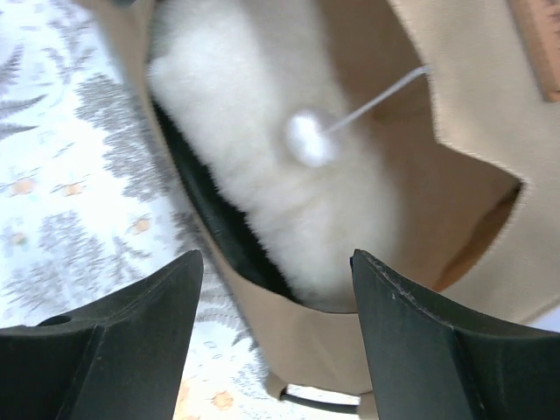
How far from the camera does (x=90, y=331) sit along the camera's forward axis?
64mm

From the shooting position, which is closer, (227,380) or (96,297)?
(96,297)

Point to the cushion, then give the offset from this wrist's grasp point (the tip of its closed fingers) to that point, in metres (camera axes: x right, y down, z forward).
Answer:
[263, 131], offset (-0.011, -0.078, 0.099)

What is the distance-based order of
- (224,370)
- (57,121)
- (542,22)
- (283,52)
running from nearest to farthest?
(542,22)
(283,52)
(57,121)
(224,370)

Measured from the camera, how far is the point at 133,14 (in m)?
0.24

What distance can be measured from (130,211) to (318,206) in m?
0.17

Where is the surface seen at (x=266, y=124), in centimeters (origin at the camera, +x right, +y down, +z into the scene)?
(-1.0, -6.4, 24.7)

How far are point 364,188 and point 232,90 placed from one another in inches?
4.67

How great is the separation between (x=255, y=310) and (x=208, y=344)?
6.4 centimetres

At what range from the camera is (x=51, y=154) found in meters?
0.28

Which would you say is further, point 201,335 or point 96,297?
point 201,335

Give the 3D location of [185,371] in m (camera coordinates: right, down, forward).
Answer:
(-0.087, 0.145, 0.314)

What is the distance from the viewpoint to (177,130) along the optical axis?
272 mm

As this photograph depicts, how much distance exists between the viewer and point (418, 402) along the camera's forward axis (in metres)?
0.08

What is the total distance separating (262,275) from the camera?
0.30m

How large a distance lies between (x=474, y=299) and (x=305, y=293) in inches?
5.74

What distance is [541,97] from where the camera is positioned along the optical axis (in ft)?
0.43

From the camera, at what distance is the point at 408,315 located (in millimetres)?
85
